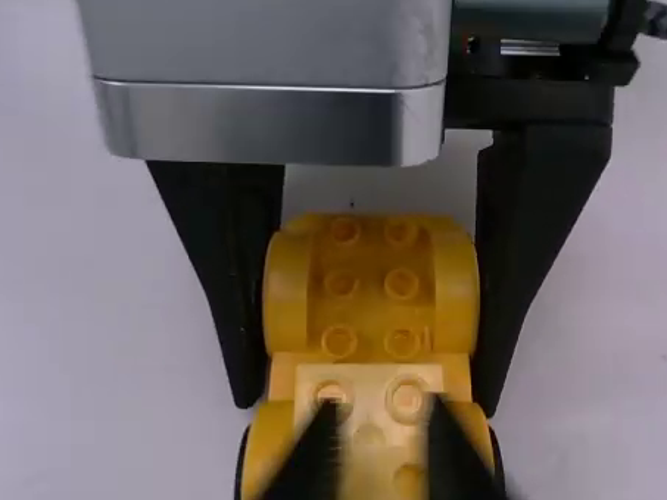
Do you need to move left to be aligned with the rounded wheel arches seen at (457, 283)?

no

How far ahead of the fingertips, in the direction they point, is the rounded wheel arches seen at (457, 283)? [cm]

roughly 5 cm

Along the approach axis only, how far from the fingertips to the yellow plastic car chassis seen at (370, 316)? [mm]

roughly 44 mm

